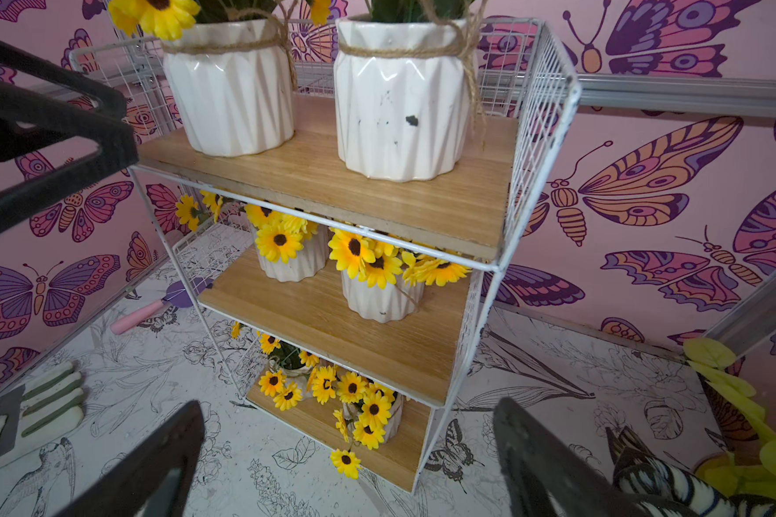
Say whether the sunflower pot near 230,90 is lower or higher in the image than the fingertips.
Higher.
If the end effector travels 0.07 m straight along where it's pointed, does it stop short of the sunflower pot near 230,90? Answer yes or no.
Yes.
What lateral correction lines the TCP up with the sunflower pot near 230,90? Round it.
Left by 3 in.
